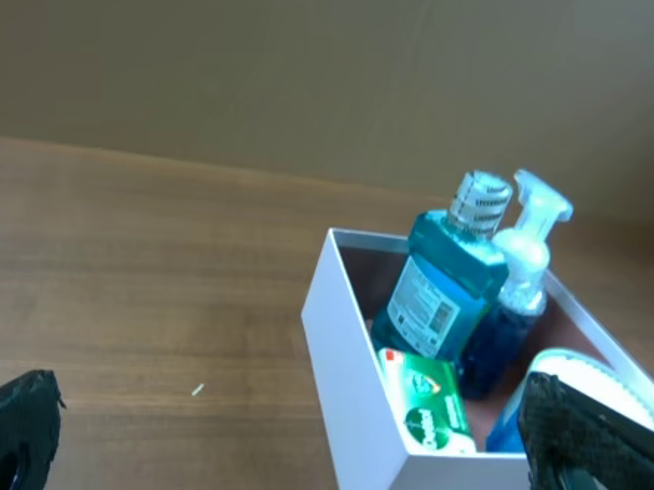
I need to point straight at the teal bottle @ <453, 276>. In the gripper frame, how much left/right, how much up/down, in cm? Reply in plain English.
It's 11.0 cm to the right and 10.0 cm down.
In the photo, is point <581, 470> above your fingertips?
No.
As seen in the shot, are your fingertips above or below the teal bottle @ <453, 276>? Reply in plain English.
The fingertips appear below the teal bottle @ <453, 276> in the shot.
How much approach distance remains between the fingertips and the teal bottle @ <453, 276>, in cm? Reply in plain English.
I'd say 20.4 cm.
